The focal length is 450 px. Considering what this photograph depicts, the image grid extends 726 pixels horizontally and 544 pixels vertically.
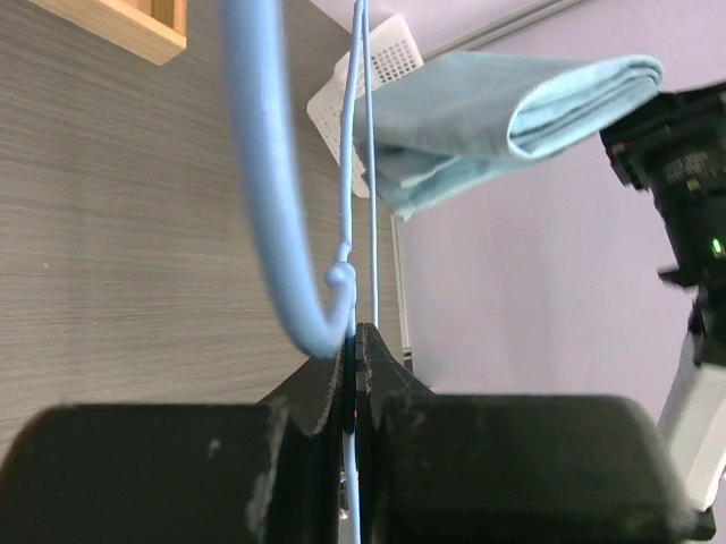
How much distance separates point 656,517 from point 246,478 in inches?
1.07

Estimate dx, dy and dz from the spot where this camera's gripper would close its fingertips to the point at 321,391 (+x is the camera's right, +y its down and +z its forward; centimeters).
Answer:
(-0.5, 0.5, -6.2)

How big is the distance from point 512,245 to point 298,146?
46.3 cm

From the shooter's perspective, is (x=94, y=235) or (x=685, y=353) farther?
(x=94, y=235)

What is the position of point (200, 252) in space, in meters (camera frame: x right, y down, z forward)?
(-0.202, -0.027, 0.548)

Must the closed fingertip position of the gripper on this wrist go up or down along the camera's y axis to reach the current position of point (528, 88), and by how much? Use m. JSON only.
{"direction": "up", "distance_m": 0.152}

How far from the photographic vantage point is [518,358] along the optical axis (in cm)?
87.3

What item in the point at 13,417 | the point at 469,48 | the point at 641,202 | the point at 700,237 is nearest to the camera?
the point at 700,237

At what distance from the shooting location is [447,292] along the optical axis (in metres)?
0.969

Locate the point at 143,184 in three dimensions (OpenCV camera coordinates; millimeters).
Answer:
(-249, -102, 499)

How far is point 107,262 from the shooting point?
45.5 cm

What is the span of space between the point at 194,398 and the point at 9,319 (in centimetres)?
20.2

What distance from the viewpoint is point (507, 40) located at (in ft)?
3.027

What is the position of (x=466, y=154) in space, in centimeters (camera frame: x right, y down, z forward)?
(7.8, -9.1, 33.6)

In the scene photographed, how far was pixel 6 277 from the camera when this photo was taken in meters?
0.383

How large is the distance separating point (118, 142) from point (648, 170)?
1.725 ft

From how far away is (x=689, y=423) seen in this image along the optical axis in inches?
15.73

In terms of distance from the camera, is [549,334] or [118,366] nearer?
[118,366]

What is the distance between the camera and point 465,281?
94.7cm

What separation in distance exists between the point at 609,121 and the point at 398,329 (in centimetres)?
61.6

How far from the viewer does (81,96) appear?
0.456m

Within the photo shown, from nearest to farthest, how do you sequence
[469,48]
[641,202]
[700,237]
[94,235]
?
[700,237], [94,235], [641,202], [469,48]

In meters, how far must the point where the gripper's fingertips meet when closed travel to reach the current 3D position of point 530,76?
0.285

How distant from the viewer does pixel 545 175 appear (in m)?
0.866

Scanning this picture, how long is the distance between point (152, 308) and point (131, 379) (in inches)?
3.04

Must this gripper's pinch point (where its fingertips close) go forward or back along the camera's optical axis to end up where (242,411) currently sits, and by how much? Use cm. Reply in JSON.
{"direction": "back", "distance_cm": 11.6}

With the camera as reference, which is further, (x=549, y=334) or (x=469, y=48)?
(x=469, y=48)
